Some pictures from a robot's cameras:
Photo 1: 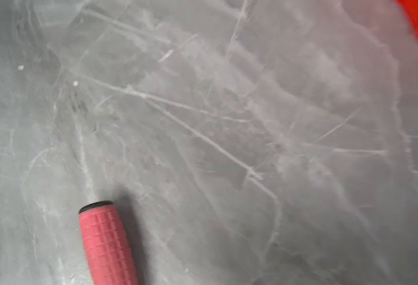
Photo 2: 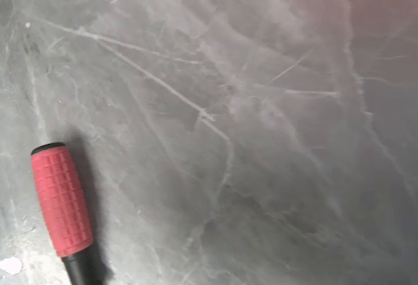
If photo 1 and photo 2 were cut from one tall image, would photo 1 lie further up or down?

Up.

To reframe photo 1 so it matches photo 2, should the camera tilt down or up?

Down.

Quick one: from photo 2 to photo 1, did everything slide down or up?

Down.

